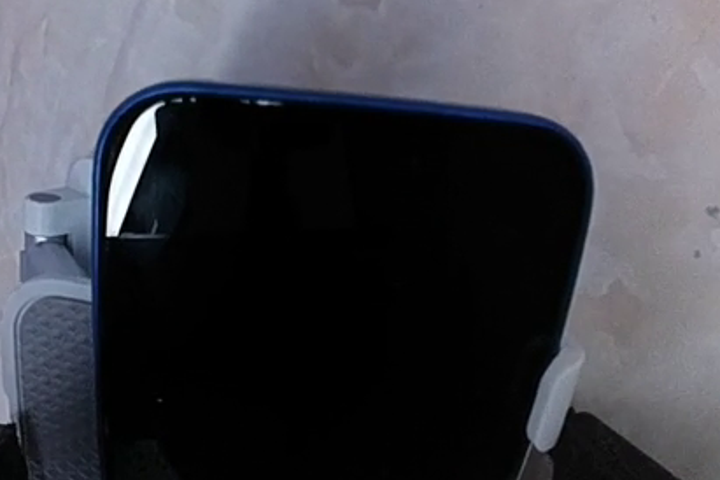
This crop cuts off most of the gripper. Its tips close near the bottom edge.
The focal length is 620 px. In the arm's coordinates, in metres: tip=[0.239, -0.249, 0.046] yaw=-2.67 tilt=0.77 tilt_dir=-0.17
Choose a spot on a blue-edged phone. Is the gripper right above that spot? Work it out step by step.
Blue-edged phone: at (333, 330)
Spot straight below the gripper: (289, 461)
Offset right in the image ~ 0.011 m
Offset up in the image ~ 0.027 m
Image right, in the arm's axes = (cos(yaw), sin(yaw)) = (cos(-2.67), sin(-2.67)) = (-0.891, -0.454)
Image up, in the arm's axes = (-sin(yaw), cos(yaw)) = (0.454, -0.891)
Move = offset right * image right + offset up * image up = 0.011 * (-0.891, -0.454) + 0.027 * (0.454, -0.891) = (0.002, -0.029) m
Target = tip + move = (0.239, -0.249) + (0.002, -0.029) = (0.241, -0.278) m
Length of the move = sqrt(0.002**2 + (-0.029)**2) = 0.029 m
Lined up (within 0.02 m)? 0.029 >= 0.02, so no
